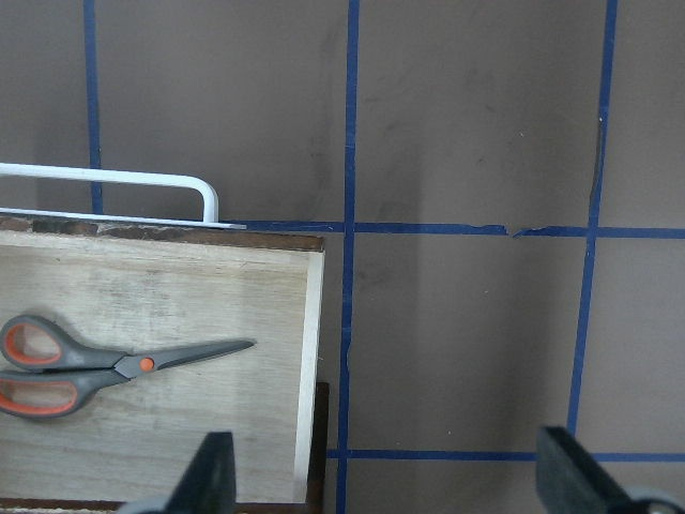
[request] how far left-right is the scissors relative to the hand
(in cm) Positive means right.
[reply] -21.5
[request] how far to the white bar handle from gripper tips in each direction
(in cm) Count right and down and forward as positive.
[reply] [-23.2, -10.1, 18.4]
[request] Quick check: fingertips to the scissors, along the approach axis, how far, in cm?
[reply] 20.1
